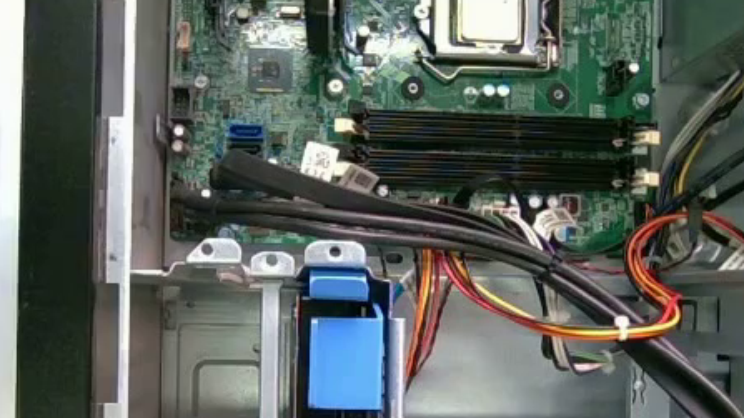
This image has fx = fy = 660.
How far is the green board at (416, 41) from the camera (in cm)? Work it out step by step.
Real span: about 23.5 cm
Edge pixels: (192, 41), (653, 41)
Span in the image = 653 - 192 = 461 px
Depth = focal length * real span / span in the image = 660 * 23.5 / 461 = 33.6 cm
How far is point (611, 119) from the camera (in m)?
0.330
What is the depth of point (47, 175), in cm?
16.6
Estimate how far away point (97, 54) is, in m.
0.169
